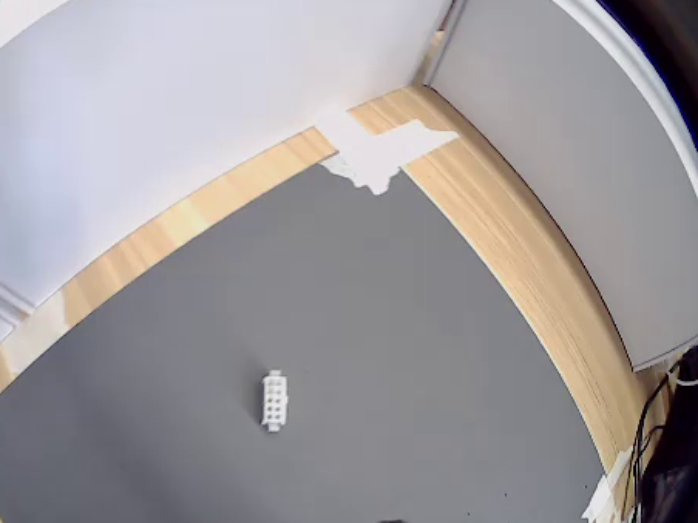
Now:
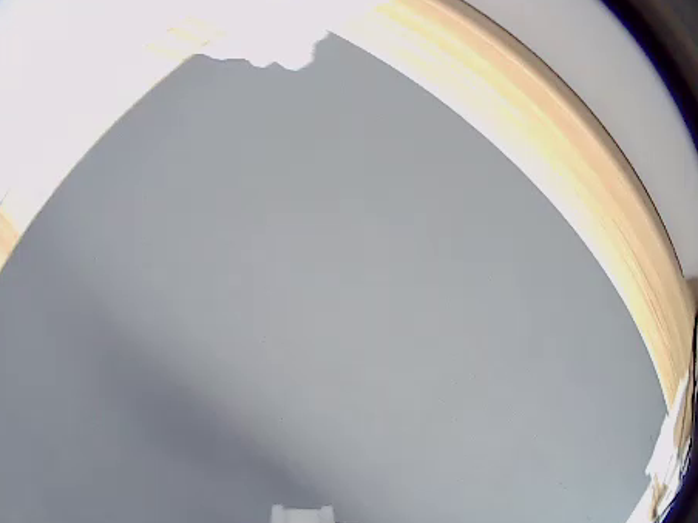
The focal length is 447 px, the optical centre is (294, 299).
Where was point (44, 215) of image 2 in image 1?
[201, 241]
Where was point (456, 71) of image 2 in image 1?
[477, 215]
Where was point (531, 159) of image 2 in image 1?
[511, 279]
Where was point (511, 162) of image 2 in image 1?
[497, 280]
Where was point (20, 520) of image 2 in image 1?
[96, 455]
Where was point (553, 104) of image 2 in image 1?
[540, 241]
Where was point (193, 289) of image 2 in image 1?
[304, 317]
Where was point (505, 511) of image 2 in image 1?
[462, 495]
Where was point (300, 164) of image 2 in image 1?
[375, 260]
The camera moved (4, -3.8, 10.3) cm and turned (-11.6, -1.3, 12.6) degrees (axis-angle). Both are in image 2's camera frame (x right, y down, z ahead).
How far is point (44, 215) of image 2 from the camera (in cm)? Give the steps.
Match in image 1: (201, 241)
Lens distortion: too large to triangulate
Estimated depth ≈ 14.4 cm
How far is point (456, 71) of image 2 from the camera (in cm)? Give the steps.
Match in image 1: (477, 215)
Lens distortion: too large to triangulate
Estimated depth ≈ 15.6 cm
